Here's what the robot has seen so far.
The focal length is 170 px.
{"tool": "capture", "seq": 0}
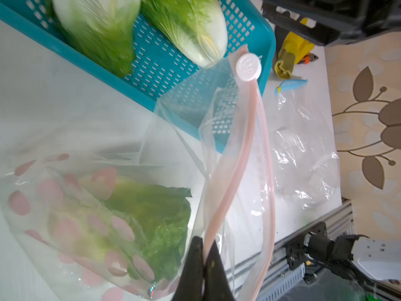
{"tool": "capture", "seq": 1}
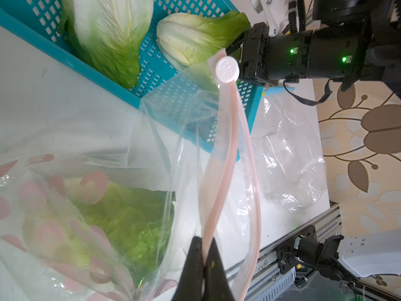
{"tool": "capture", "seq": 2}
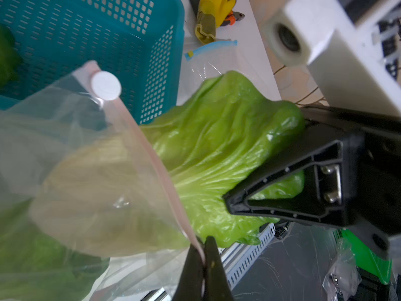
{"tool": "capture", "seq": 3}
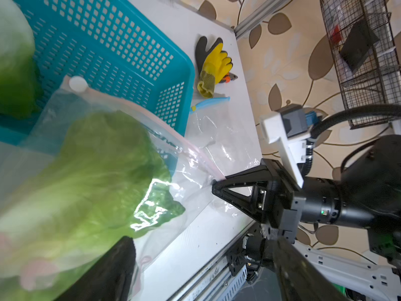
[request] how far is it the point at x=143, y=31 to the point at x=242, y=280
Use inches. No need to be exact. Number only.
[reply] 26
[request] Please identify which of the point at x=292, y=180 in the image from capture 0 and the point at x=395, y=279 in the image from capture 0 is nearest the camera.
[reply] point at x=395, y=279 in the image from capture 0
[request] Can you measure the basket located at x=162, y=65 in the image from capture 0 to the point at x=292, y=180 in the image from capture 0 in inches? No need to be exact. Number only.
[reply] 18
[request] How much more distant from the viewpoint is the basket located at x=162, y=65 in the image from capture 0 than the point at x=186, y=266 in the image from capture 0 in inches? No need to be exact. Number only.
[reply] 10
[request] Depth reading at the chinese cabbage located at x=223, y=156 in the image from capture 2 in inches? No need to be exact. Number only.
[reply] 4
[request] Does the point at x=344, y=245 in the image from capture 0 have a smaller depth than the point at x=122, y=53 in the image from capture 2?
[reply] nope
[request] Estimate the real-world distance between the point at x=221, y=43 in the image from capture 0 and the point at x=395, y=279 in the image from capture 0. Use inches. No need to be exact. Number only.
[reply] 21
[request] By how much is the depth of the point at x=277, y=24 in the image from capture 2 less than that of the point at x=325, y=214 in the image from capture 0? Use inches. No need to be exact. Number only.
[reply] 19
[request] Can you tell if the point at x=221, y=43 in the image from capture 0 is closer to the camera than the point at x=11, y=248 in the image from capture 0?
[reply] nope
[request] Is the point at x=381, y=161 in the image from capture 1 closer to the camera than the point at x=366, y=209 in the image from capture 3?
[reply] nope
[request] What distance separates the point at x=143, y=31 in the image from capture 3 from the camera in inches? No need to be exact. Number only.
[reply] 13
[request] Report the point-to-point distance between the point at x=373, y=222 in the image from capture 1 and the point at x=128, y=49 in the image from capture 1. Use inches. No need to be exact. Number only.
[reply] 35
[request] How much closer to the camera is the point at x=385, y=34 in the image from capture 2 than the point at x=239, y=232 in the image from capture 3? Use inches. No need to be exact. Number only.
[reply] 18
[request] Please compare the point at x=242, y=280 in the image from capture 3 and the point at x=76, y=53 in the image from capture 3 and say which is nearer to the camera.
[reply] point at x=76, y=53 in the image from capture 3
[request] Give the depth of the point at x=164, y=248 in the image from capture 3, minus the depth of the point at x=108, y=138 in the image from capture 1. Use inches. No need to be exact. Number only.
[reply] 2
